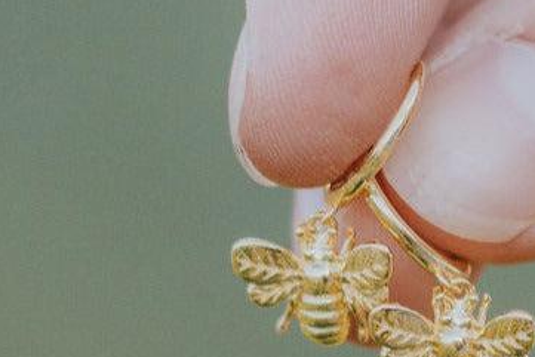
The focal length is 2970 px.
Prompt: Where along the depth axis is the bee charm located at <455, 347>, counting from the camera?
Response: Approximately 214 millimeters.

